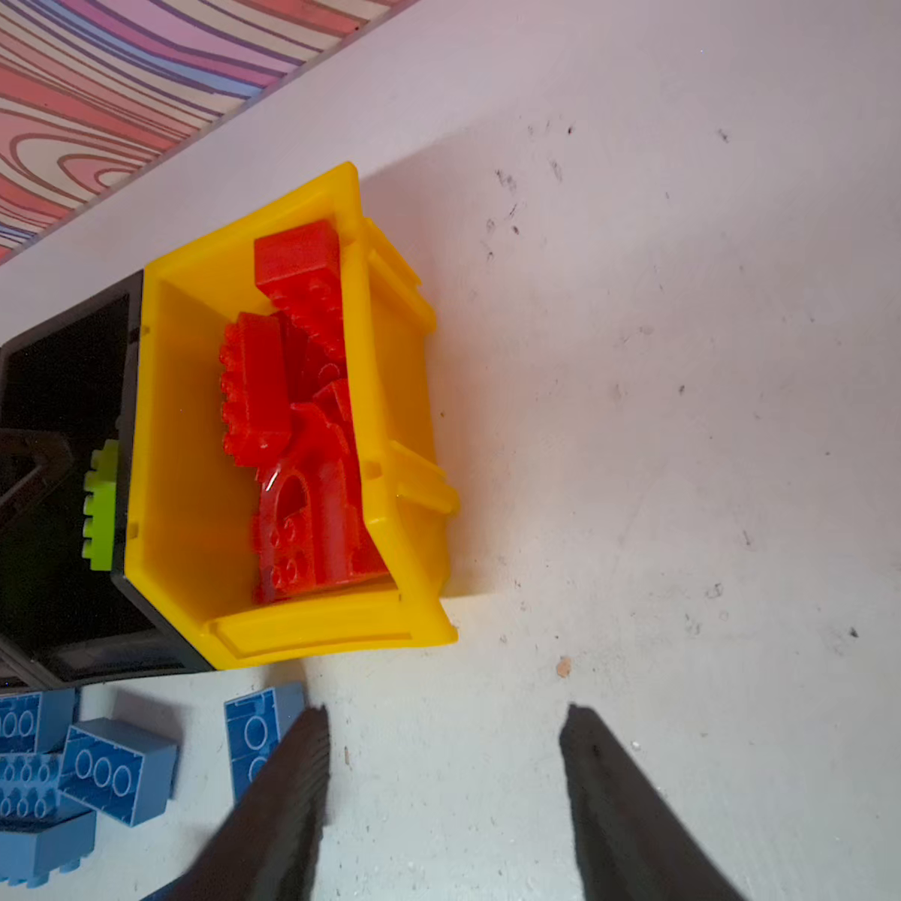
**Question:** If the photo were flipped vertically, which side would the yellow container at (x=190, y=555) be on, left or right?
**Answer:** left

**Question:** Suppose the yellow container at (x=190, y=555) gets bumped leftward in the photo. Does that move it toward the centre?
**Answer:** no

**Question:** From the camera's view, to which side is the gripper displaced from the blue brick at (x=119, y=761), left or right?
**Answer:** right

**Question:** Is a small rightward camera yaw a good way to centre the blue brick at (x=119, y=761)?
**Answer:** no

